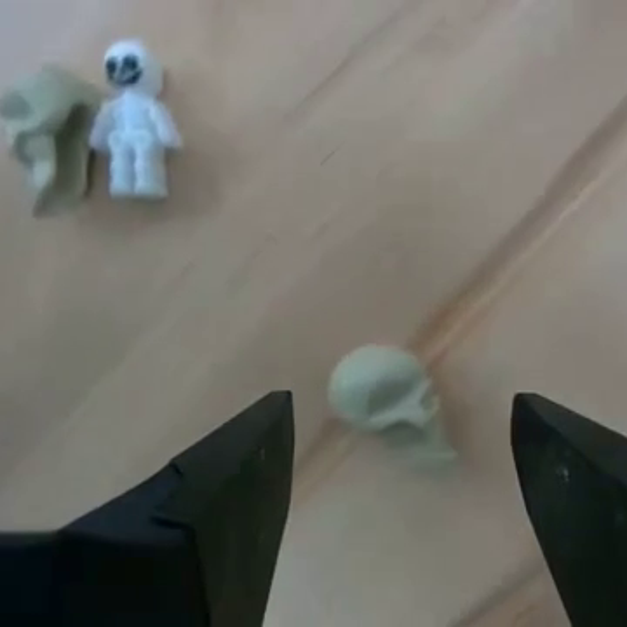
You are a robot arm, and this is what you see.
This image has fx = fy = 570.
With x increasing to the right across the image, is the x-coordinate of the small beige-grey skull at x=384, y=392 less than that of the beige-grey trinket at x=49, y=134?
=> no
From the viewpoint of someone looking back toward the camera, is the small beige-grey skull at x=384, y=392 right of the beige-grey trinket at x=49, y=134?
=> no
